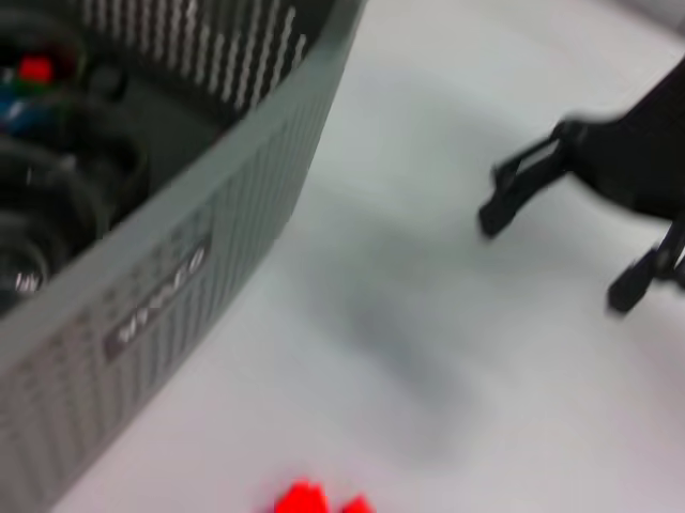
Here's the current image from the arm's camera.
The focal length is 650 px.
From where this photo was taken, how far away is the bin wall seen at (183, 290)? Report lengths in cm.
24.8 cm

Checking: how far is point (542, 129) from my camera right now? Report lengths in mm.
530 mm

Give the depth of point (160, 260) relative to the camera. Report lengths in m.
0.211 m

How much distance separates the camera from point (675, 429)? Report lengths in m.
0.385 m

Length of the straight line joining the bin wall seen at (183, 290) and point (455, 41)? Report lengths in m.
0.421 m

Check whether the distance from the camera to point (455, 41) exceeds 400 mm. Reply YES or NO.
YES

